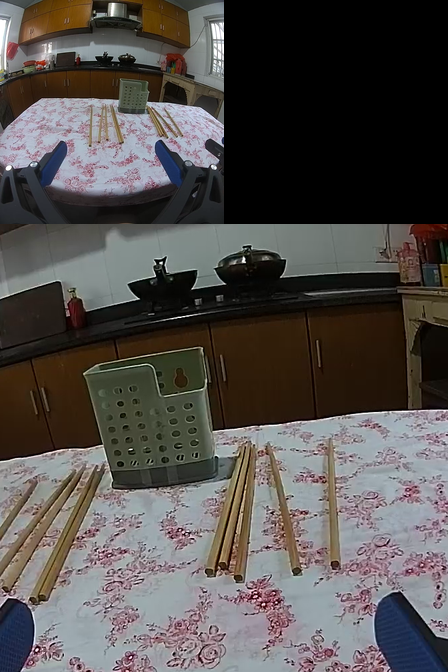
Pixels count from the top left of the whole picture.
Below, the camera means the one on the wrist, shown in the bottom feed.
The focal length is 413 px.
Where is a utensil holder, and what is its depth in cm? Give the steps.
Pixel: (150, 422)
Edges: (98, 431), (210, 412)
Span in the image = √((210 − 98)² + (431 − 412)²) = 114 px
Actual span ≈ 12.9 cm
Depth = focal length × actual span ÷ span in the image = 413 × 12.9 ÷ 114 = 46.7 cm
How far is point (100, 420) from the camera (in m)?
0.453
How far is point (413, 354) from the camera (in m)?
1.400
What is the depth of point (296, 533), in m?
0.349
